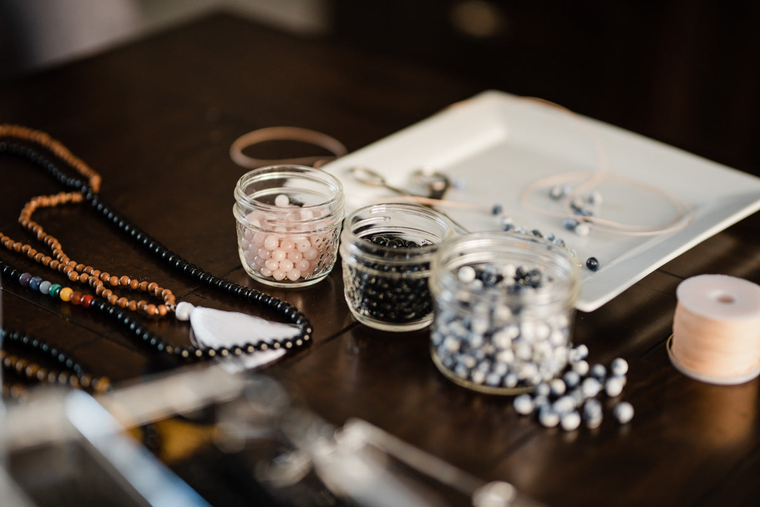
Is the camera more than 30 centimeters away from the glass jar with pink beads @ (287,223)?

Yes.

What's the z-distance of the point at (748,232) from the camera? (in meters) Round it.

0.76

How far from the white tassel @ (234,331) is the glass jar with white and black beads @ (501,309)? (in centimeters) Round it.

15

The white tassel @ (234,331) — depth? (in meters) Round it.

0.66

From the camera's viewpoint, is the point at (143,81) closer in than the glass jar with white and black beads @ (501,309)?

No.

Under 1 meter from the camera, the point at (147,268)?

Yes.

